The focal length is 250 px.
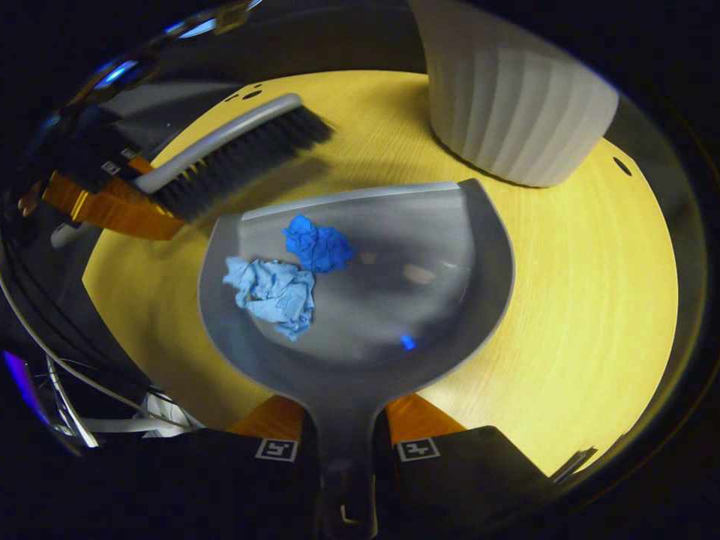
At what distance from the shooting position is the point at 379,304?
13.8 cm

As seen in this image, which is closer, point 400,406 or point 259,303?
point 400,406

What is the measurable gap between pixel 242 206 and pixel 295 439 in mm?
215

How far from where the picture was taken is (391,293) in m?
0.14

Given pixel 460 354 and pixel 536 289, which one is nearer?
pixel 460 354

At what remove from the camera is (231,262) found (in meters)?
0.15

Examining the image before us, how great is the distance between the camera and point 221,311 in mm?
128

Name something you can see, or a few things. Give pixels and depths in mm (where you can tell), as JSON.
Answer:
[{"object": "dustpan", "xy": [378, 284], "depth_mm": 142}, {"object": "broom", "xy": [235, 154]}]

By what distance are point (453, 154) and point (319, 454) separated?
251 mm

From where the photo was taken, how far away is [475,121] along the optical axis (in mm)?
125

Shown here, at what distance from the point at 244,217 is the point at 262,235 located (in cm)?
2.4

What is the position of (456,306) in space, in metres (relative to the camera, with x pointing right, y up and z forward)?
(0.057, -0.024, 0.131)

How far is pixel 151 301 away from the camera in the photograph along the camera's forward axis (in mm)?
179

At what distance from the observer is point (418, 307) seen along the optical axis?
13.4 centimetres

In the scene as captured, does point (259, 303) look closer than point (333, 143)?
Yes

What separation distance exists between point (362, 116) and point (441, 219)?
19.6cm

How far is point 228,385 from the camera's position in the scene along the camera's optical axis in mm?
140

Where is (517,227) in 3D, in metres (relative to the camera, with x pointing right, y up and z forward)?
(0.118, 0.036, 0.149)
